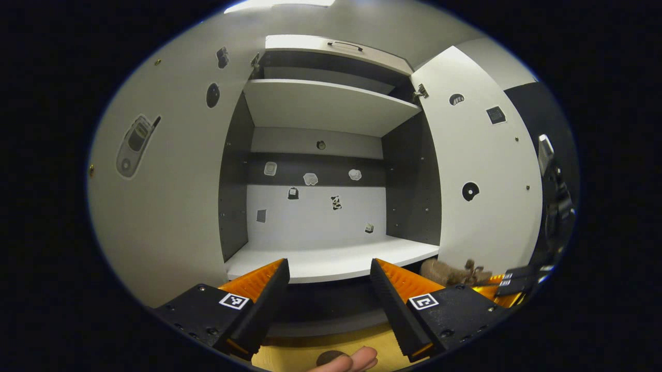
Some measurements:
- Tell me how far it is between the spot at pixel <362, 227> and the spot at pixel <394, 213>. (Unit: inches)
- Around 5.1 inches
- Tell me how far it is between the spot at pixel <370, 248> and the spot at pixel <217, 256>. (Unit: inches)
- Around 14.8 inches
- Tell me how far it is between the spot at pixel <377, 101> and the spot at pixel <380, 212>. (Unit: inches)
- Around 17.2 inches
- Which is the more distant of the spot at pixel <217, 256> and the spot at pixel <370, 248>?
- The spot at pixel <370, 248>
